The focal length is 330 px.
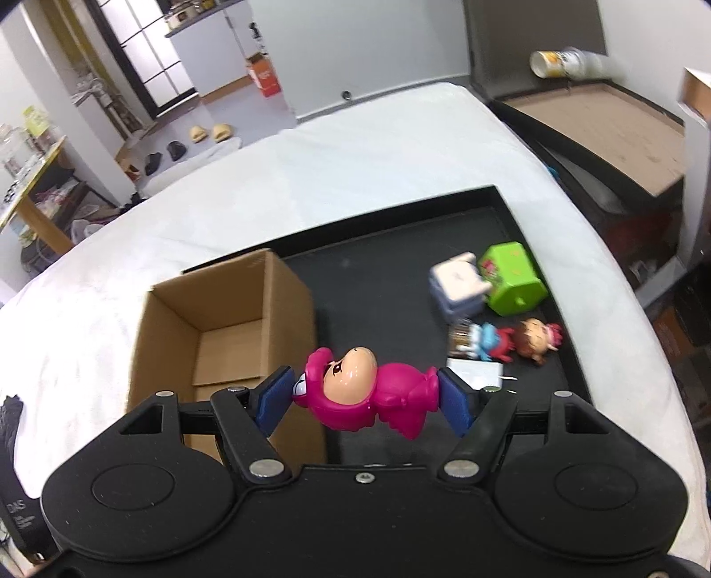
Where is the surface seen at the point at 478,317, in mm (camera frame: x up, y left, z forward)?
(-22, -107, 297)

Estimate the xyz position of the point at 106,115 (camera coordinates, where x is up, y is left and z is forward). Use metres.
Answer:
(1.556, 2.249, 1.918)

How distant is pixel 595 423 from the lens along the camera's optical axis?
0.066 m

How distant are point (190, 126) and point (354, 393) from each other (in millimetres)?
2535

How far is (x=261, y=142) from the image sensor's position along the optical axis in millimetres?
580

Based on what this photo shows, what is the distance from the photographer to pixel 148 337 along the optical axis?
0.875 feet

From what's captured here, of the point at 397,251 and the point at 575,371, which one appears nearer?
the point at 575,371

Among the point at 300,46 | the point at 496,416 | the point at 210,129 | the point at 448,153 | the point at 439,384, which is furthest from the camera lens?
the point at 210,129

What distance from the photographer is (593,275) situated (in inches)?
11.10

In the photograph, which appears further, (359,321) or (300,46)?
(300,46)

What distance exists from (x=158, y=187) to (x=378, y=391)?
75.08 inches

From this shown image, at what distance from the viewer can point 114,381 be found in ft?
1.178

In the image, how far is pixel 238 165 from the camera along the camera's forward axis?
0.558 meters

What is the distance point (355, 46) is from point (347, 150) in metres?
1.088

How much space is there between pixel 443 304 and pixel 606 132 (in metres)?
0.490

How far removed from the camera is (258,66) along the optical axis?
1.636 meters

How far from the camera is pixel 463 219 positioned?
0.358 meters

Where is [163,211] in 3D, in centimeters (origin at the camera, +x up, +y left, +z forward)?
(16.1, 39.4, 55.2)

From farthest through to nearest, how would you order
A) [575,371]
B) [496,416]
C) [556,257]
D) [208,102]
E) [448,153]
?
[208,102]
[448,153]
[556,257]
[575,371]
[496,416]

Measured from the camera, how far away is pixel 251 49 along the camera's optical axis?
185.8 cm

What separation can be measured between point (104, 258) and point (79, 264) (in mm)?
132

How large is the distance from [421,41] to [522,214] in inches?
52.75
